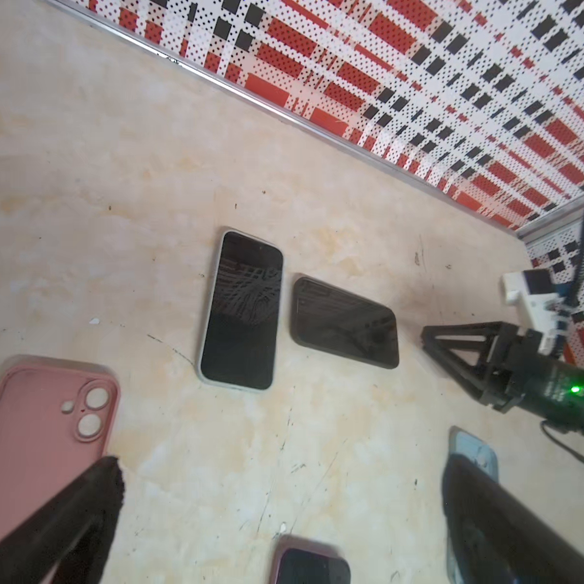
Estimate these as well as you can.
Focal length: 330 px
I'm about to grab the pale case near (x=243, y=308). How wide is it in cm? Reply in plain English.
The true width of the pale case near (x=243, y=308) is 7.1 cm.
Depth reading at the pale case near (x=243, y=308) in cm? Reply in plain English.
Relative to the camera, the pale case near (x=243, y=308) sits at a depth of 31.8 cm.
How long would the pale case near (x=243, y=308) be if I held it up to a ruler in cm? Reply in plain English.
Tip to tip, the pale case near (x=243, y=308) measures about 14.6 cm.
I'm wondering how far the pale case near (x=243, y=308) is from the pink case near (x=25, y=455). Answer in cm. Reply in plain English.
The segment joining the pink case near (x=25, y=455) and the pale case near (x=243, y=308) has a length of 18.7 cm.
